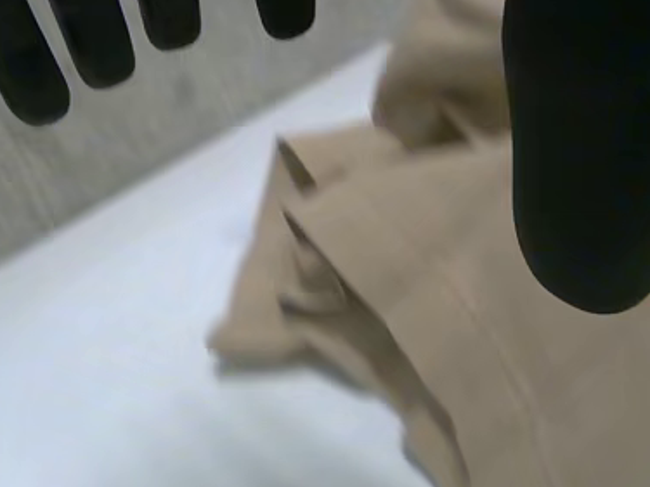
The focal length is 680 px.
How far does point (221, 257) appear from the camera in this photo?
0.506 metres

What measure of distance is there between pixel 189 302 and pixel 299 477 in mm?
193

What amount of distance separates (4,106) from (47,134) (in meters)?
0.052

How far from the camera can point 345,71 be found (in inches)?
34.43

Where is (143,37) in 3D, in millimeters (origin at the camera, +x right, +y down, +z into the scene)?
(-206, -234, 750)

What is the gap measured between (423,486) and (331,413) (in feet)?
0.200

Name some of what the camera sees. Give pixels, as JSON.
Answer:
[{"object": "tan cloth", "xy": [588, 385]}]

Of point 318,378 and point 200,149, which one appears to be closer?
point 318,378

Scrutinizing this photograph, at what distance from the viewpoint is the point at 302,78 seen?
0.885 meters

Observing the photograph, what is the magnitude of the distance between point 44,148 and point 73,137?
0.034m

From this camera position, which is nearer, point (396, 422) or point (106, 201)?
point (396, 422)

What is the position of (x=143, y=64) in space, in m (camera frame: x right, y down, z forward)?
(-0.208, -0.204, 0.758)

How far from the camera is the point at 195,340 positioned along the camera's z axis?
0.415 metres

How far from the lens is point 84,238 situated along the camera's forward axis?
26.50 inches

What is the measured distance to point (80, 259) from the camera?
623 millimetres

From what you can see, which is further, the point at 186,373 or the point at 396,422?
the point at 186,373

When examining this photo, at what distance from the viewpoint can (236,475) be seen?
0.307 meters

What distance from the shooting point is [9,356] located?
0.493 m
